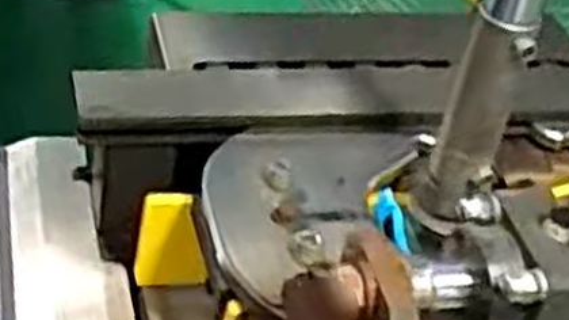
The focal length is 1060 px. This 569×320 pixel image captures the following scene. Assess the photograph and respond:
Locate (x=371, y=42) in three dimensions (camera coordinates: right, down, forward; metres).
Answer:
(0.071, -0.095, 0.868)

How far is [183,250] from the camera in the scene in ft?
2.331

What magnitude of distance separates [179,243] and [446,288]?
22.7 centimetres

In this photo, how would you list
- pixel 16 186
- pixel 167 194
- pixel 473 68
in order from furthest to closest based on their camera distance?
1. pixel 16 186
2. pixel 167 194
3. pixel 473 68

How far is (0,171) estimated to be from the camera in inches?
31.33

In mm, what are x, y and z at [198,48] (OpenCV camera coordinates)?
(-70, -90, 855)

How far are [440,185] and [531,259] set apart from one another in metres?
0.138

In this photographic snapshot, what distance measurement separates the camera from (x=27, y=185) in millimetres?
790

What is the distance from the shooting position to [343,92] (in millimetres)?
763

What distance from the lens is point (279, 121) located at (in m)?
0.724

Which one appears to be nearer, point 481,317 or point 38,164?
point 481,317

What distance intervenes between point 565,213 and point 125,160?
317 mm

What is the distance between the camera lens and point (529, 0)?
1.893 ft

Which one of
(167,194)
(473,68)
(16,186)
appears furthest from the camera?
(16,186)

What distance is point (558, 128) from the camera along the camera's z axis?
2.580 feet

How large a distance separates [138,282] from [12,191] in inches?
5.49

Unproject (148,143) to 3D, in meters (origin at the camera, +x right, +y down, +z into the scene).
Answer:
(-0.093, -0.011, 0.723)

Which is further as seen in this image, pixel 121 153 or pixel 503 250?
pixel 121 153

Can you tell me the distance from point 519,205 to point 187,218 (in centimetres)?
23.5

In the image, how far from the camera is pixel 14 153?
31.63 inches

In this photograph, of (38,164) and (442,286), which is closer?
(442,286)

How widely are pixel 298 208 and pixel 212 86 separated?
0.129 meters

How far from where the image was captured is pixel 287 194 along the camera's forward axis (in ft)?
2.200
